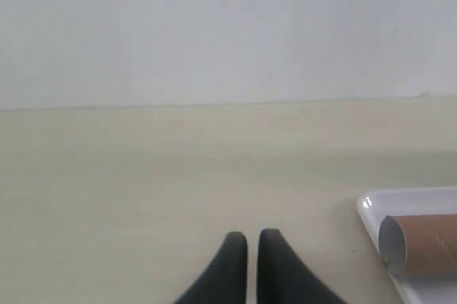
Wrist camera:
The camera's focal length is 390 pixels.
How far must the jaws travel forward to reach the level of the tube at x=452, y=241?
About 0.162 metres.

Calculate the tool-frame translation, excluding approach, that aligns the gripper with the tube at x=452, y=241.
Shift 0.151 metres to the right and 0.083 metres down.

